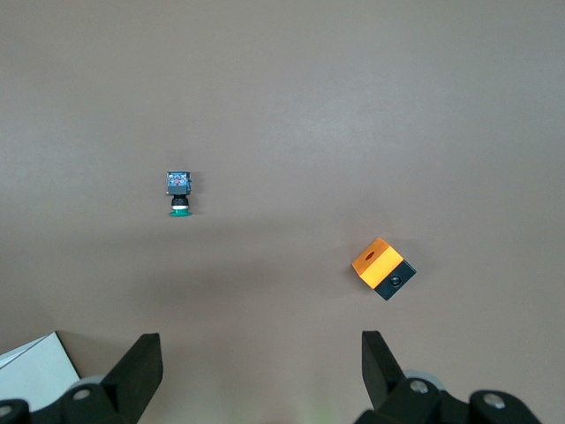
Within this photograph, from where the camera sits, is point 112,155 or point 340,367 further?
point 340,367

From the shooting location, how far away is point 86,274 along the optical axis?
645mm

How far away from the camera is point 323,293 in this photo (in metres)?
0.645

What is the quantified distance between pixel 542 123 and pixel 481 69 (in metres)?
0.145

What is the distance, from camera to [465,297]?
0.641 meters

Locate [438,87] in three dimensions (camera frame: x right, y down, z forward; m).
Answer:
(0.267, -0.218, 0.589)

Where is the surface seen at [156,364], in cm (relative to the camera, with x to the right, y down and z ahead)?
(-5.7, 6.7, 15.1)

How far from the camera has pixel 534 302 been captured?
0.640 metres

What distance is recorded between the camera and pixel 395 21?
1.885ft

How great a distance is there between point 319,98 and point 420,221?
287mm

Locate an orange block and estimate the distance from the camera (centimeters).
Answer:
(382,267), 56.0 centimeters

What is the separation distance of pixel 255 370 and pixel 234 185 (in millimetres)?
364

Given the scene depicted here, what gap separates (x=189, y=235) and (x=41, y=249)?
0.285 meters

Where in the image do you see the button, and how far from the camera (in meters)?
[180, 195], 0.596 meters

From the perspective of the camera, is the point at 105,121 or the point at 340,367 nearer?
the point at 105,121

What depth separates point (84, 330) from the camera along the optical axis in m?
0.661

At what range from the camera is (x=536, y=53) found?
57.8 cm

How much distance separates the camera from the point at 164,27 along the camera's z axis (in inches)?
22.87
